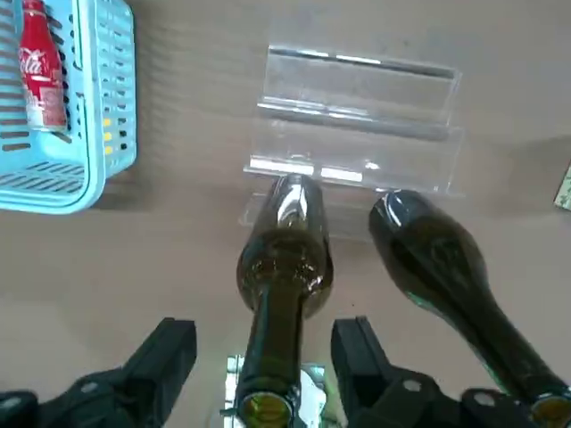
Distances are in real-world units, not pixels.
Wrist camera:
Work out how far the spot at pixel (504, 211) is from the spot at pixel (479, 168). approx 9.3 cm
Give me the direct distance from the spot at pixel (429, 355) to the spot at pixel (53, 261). It comes to 75.5 cm.
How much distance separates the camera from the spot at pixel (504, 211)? Approximately 59.1 cm.
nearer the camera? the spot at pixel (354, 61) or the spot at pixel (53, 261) It's the spot at pixel (354, 61).
